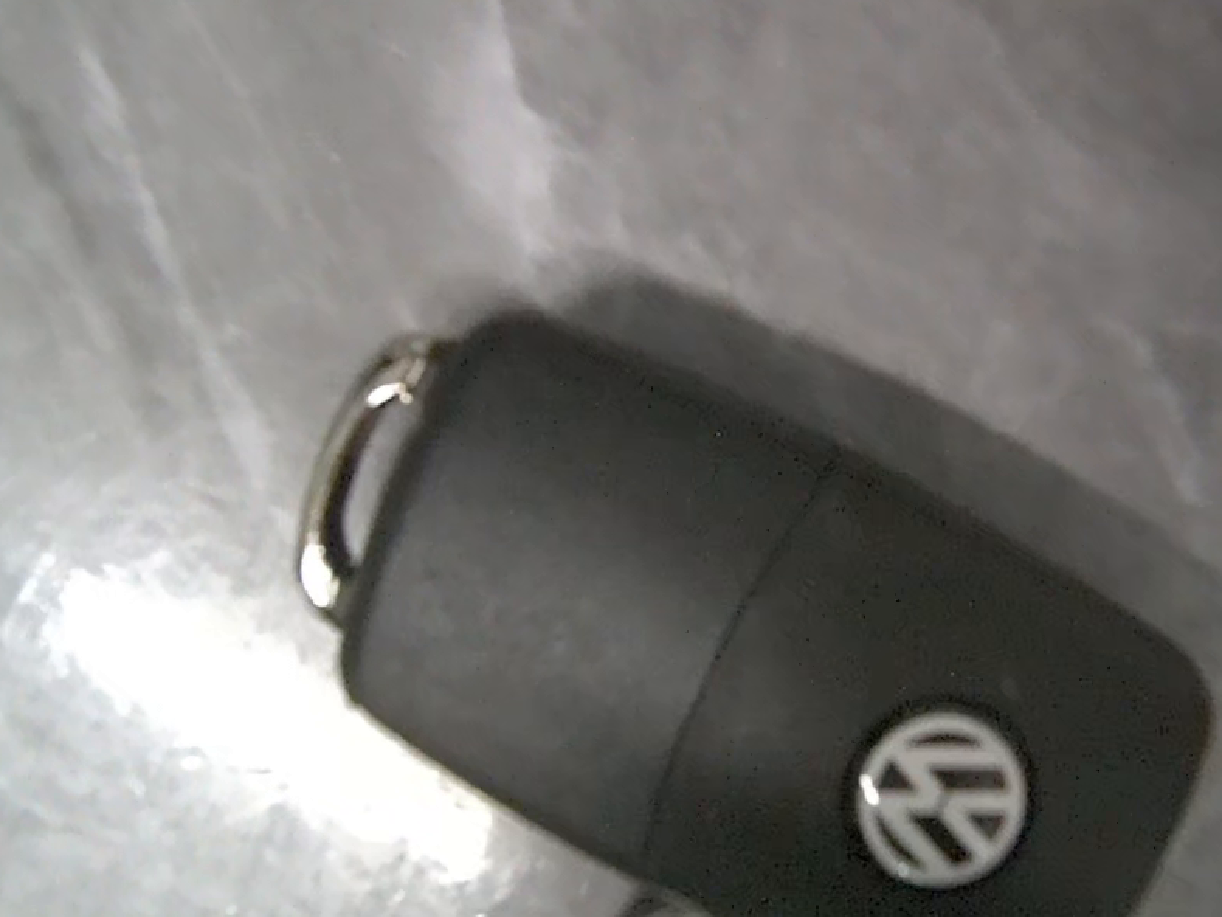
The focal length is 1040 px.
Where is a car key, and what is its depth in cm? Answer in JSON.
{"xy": [743, 661], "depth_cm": 6.7}
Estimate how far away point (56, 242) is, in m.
0.082
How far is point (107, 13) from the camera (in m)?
0.079
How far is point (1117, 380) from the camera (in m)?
0.083
